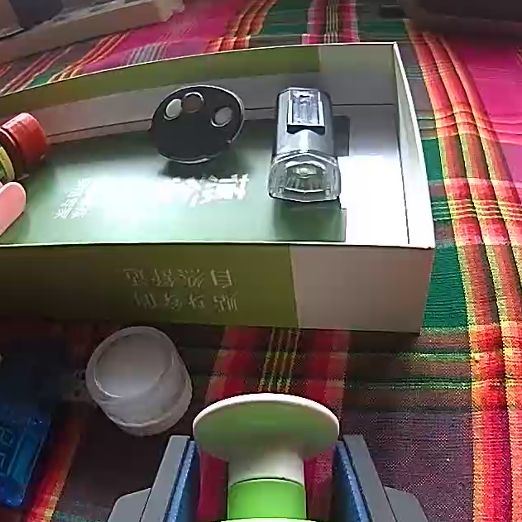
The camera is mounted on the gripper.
A rangefinder aimed at the black disc accidentally measured the blue meter instead. Is the resulting reading for the black disc too high or too low?
Options: too low | too high
-> too low
If this photo were flipped top-to-bottom, which side of the power strip would the black disc be on: right or left?
Options: left | right
-> right
If someone denied that the black disc is nearer the camera than the blue meter, would they be wrong or right?
Options: wrong | right
-> right
If a cover slid in from the right edge of the image, would the white jar be hidden before or after the blue meter?
Options: after | before
-> before
Which half of the picture would contain the power strip, left or right, after a flip that keeps the top and bottom edges where they are?
Options: right | left
-> right
In the picture, is moving to the white jar from the centre a move away from or towards the right edge?
Options: away from | towards
-> away from
